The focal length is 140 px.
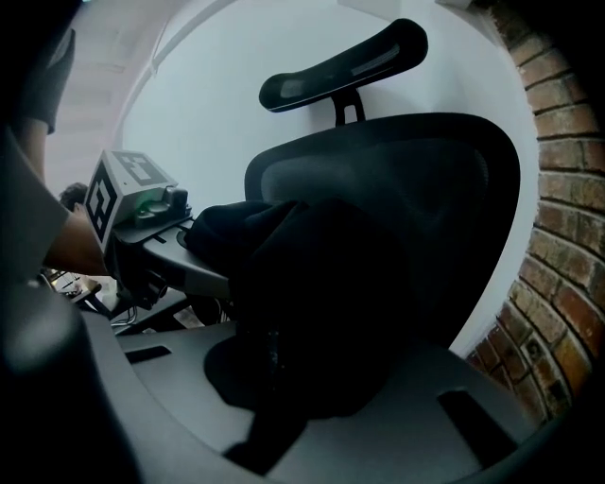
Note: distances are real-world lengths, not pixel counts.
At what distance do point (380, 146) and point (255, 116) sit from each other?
393 mm

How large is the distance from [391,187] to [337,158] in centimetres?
11.5

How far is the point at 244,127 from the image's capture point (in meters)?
0.373

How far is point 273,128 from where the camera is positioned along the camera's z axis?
352 mm

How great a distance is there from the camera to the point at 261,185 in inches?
14.65

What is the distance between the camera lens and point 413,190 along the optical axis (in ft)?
0.595

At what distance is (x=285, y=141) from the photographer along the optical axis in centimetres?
35.7

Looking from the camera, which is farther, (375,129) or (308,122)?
(308,122)

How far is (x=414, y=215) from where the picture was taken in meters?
0.188

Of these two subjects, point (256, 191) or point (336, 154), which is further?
point (256, 191)

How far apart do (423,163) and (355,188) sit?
0.120 metres

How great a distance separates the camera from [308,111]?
12.18 inches

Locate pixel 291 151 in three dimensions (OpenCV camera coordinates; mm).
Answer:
(-26, -203, 294)

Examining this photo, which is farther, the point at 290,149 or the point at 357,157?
the point at 290,149

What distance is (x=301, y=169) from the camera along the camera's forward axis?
0.979 feet

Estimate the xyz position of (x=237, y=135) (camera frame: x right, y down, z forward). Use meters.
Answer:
(-0.217, -0.350, 0.387)

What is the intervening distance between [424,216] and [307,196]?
0.225 metres
